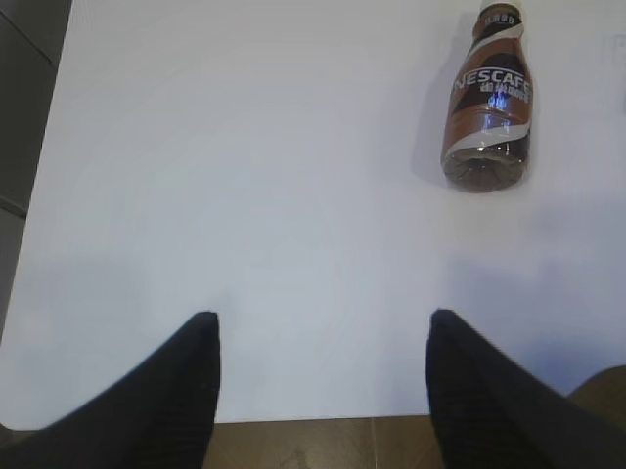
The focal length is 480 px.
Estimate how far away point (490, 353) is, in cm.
9.5
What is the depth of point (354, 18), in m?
0.451
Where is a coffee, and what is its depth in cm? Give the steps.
Pixel: (490, 98)
Edge pixels: (451, 92), (533, 100)
Apparent span = sqrt((533 - 451)**2 + (100 - 92)**2) = 82 px
Physical span ~ 5.6 cm
Depth = focal length * physical span / apparent span = 480 * 5.6 / 82 = 32.8 cm
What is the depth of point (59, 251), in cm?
40.9
